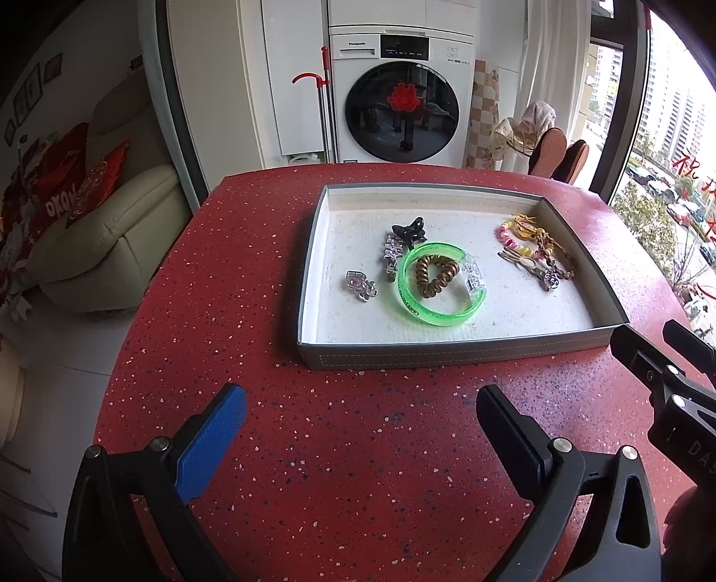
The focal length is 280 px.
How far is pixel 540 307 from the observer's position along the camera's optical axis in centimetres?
21.4

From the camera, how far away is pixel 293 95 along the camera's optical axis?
0.886 metres

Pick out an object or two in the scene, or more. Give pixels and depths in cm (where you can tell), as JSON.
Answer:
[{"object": "silver clip", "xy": [393, 258], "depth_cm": 24.7}, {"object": "grey tray", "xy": [448, 352], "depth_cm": 17.0}, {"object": "red speckled table", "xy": [340, 466], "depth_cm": 15.0}, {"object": "cream sofa", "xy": [103, 233]}, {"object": "brown coil hair tie", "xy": [436, 278]}, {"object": "green bangle", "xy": [441, 316]}]

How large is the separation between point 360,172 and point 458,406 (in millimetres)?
357

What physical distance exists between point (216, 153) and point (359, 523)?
1091mm

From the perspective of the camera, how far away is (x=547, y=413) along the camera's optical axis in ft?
0.522

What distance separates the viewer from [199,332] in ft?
0.710

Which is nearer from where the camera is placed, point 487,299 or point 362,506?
point 362,506

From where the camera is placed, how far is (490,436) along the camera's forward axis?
0.294 feet

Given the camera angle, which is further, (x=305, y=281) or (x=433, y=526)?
(x=305, y=281)

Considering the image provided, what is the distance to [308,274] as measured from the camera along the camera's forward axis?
0.702 feet

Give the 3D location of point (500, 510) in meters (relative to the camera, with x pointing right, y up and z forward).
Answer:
(0.088, -0.129, 0.122)

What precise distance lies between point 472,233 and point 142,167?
1.310 metres

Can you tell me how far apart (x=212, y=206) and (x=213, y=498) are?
1.252 feet

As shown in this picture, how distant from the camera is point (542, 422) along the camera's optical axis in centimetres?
15.6

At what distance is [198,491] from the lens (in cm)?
6.0

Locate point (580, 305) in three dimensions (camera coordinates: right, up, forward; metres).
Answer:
(0.220, 0.001, 0.214)

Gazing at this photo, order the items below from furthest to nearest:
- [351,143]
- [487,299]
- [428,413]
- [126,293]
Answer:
[351,143], [126,293], [487,299], [428,413]
